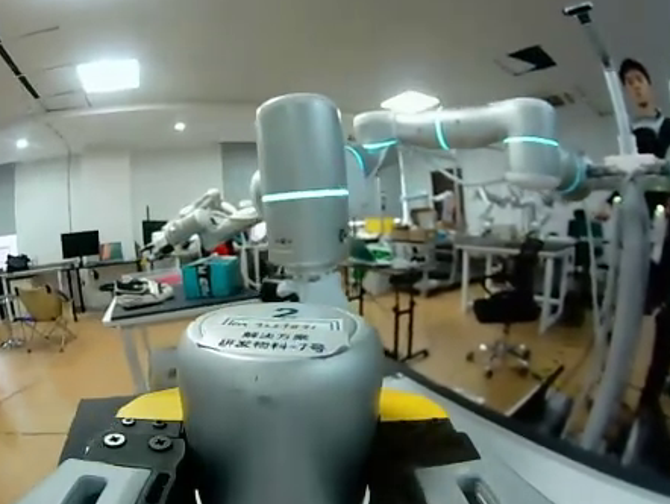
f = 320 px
Query: Which of these two is further from the camera: the spot at pixel (400,233), the probe at (282,453)?
a) the probe at (282,453)
b) the spot at pixel (400,233)
Result: b
Query: which one is more distant the spot at pixel (400,50) or the spot at pixel (420,217)
a) the spot at pixel (400,50)
b) the spot at pixel (420,217)
Result: b
Query: Along the viewing direction, how far away is the spot at pixel (84,430)?
a) 0.35m
b) 0.65m
Result: a
